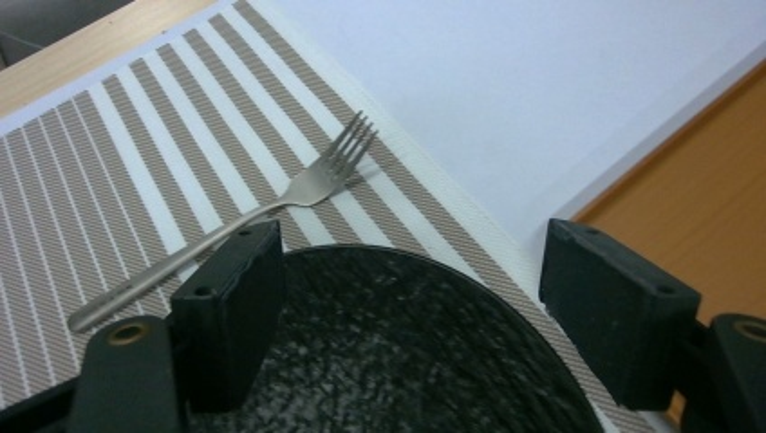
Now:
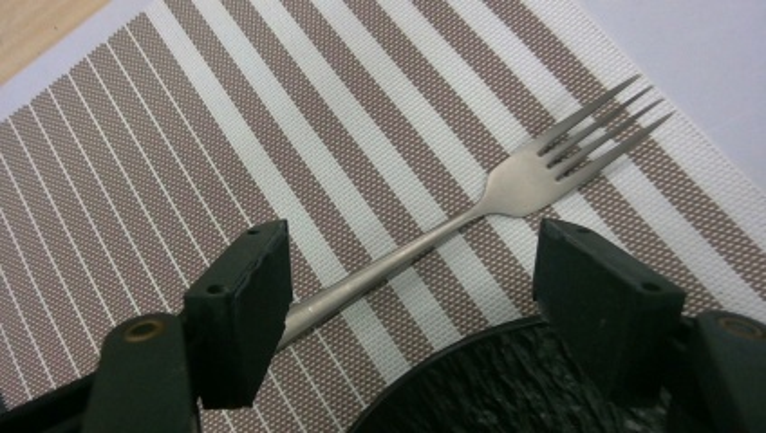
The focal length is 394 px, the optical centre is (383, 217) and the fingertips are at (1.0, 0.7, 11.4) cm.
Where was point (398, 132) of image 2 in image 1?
[233, 149]
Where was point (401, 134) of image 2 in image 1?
[235, 151]
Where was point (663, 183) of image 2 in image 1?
[400, 183]
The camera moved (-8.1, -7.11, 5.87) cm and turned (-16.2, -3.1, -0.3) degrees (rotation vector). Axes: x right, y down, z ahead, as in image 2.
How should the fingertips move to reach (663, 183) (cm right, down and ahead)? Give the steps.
Match in image 1: (400, 183)
Lens distortion: small
With the camera's turn undone = (400, 183) rotated by (16.2, 3.1, 0.3) degrees = (424, 64)
Disparity in x = 424 - 663 = -239 px
Pixels from centre = 424 - 383 = 41 px
Depth = (focal length * move right - pixels from centre * move ahead) / disparity = (394 * (-8.1) - 41 * 5.87) / (-239) = (-3191.4 - 240.67) / (-239) = -3432.07 / (-239) = 14.4 cm
Right of the camera ≈ 10.4 cm
Down from the camera ≈ -1.3 cm
Offset = (right, down, depth) - fingertips = (10.4, -1.3, 14.4) - (1.0, 0.7, 11.4) = (9.4, -2.0, 3.0) cm
Between the fingers? no
